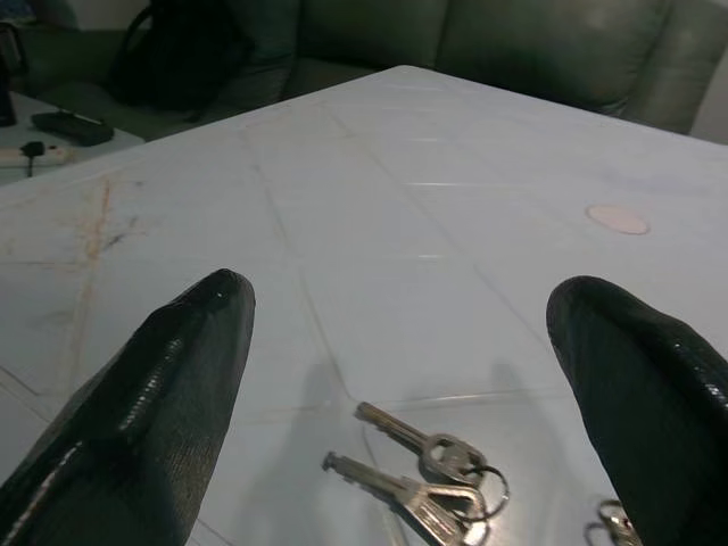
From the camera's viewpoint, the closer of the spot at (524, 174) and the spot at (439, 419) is the spot at (439, 419).
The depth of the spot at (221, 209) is 12.5 inches.
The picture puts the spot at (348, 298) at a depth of 10.0 inches.
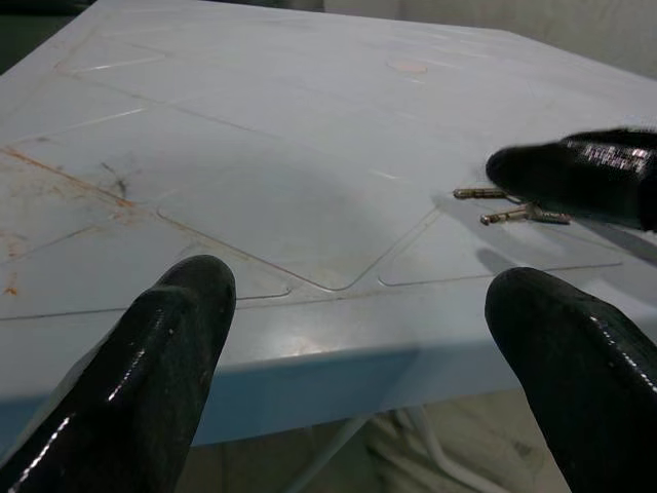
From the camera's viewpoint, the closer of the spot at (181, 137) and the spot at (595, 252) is the spot at (595, 252).
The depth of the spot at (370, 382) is 5.9 inches.
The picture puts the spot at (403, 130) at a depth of 12.5 inches.
